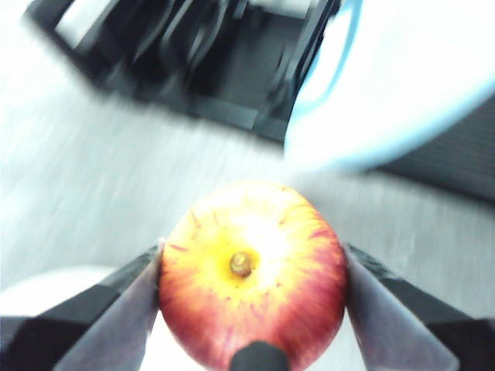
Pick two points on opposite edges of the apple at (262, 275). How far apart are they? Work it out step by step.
True span ≈ 5.8 cm
Opposite edges: (161, 274), (346, 276)
Apparent span = √((346 - 161)² + (276 - 274)²) = 185 px
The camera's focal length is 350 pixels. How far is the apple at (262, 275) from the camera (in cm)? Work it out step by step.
Depth = focal length · true span / apparent span = 350 · 5.8 / 185 = 11.0 cm
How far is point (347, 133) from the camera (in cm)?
14.5
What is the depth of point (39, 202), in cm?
24.8
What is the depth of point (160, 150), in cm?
25.1
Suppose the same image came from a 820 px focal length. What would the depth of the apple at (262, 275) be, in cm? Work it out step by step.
Depth = focal length · true span / apparent span = 820 · 5.8 / 185 = 25.7 cm
